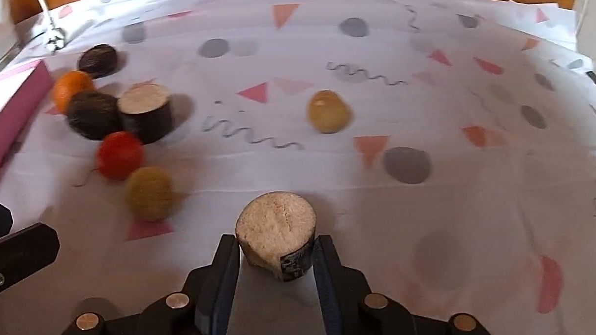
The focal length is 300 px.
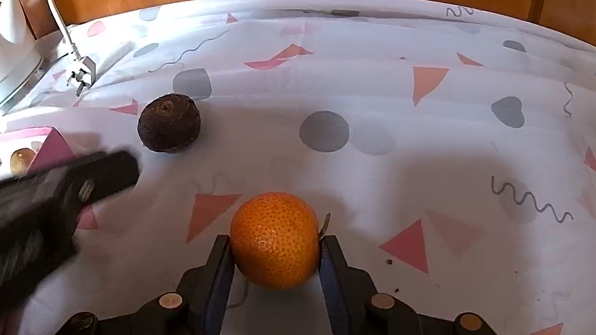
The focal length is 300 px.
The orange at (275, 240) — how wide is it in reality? 3.3cm
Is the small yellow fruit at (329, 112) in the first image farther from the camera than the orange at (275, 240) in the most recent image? yes
